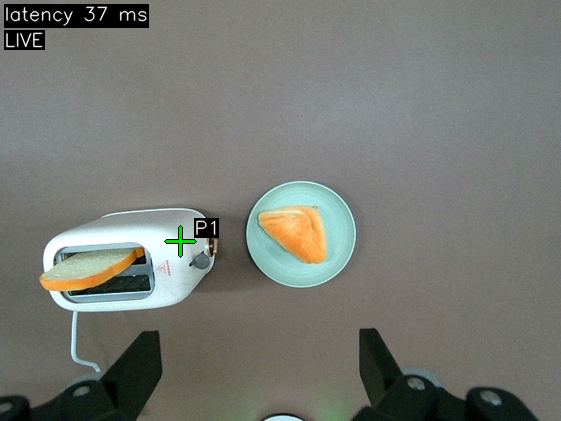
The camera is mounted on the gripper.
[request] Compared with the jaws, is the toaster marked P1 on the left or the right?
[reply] left
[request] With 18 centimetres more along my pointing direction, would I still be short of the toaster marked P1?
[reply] yes
